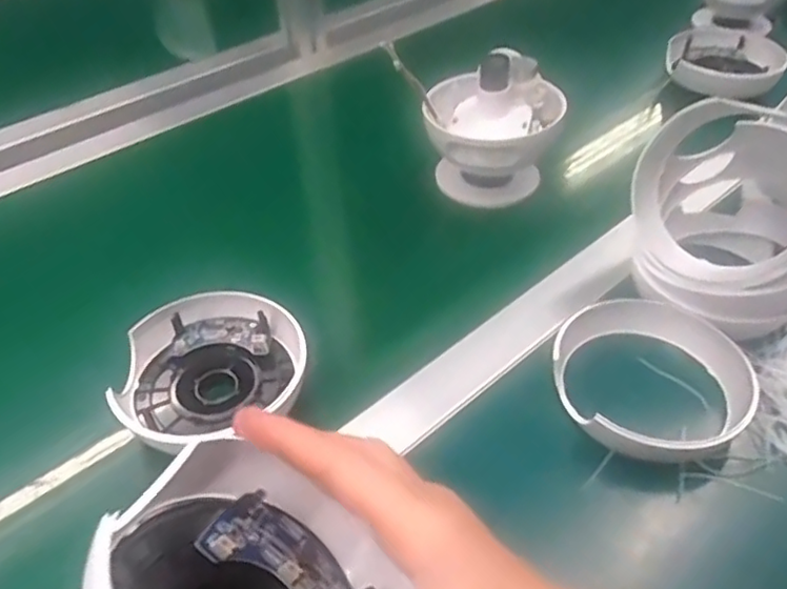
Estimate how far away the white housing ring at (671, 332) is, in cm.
42.0
